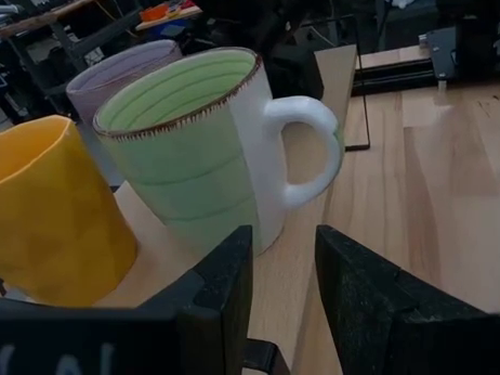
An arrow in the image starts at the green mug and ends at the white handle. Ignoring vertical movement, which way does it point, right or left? Right
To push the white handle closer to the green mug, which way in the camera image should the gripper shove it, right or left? Left
